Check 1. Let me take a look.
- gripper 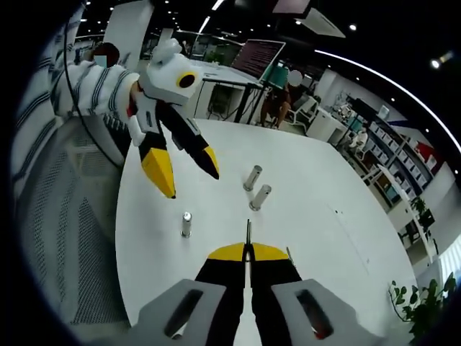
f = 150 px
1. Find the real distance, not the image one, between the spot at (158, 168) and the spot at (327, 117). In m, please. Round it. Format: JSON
{"answer_m": 3.5}
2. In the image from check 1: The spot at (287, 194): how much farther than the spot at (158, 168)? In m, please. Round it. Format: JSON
{"answer_m": 0.3}
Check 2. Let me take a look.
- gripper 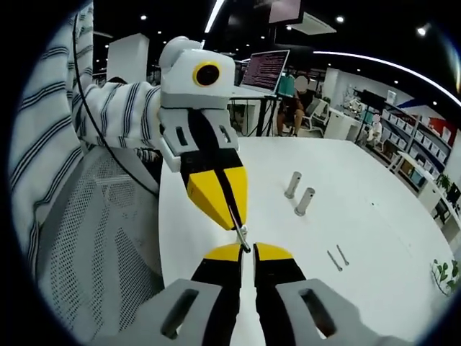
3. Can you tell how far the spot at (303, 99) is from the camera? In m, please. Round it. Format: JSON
{"answer_m": 2.1}
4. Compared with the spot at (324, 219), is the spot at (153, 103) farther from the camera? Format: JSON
{"answer": false}
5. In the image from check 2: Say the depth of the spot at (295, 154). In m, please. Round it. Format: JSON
{"answer_m": 0.5}
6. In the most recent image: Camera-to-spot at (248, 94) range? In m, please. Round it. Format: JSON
{"answer_m": 0.6}
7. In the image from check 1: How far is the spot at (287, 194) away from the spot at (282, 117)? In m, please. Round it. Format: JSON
{"answer_m": 2.0}
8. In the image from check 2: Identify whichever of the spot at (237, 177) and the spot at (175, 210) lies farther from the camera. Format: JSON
{"answer": "spot at (175, 210)"}
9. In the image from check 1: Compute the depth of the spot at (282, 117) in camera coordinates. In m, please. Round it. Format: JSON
{"answer_m": 2.1}
